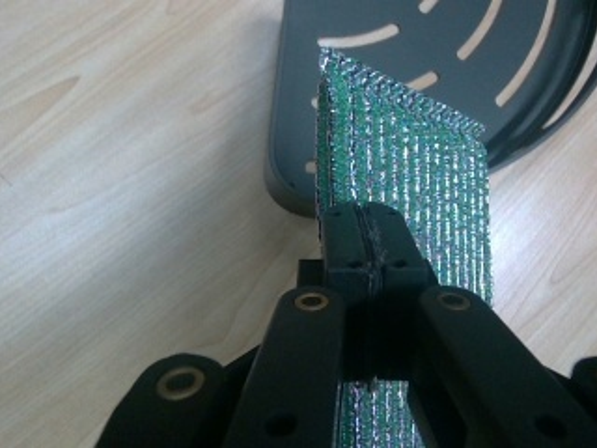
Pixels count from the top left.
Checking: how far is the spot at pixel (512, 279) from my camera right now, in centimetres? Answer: Close to 24.6 cm.
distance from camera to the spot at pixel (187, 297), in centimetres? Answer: Somewhere near 22.1 cm.
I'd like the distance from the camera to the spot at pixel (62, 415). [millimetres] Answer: Approximately 206 mm.
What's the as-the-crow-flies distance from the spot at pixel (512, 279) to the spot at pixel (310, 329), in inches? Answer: approx 8.8 in
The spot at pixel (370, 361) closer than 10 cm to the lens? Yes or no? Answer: yes
